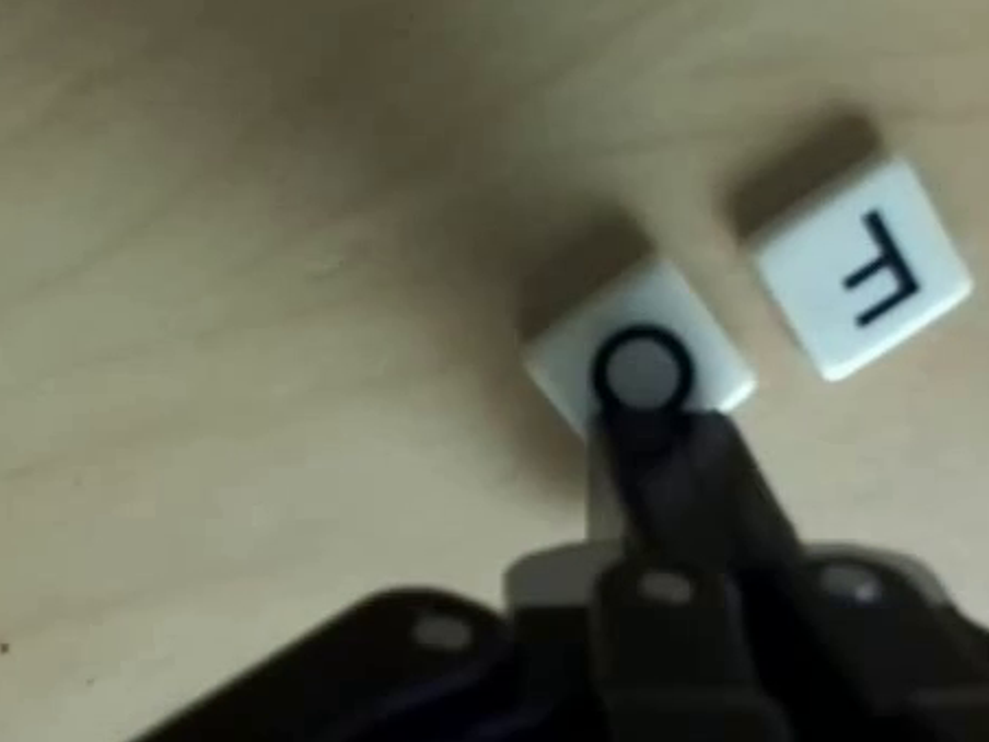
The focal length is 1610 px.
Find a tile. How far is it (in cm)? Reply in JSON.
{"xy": [856, 259], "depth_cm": 16.6}
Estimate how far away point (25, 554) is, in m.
0.17
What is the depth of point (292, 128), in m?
0.16
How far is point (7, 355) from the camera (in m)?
0.16
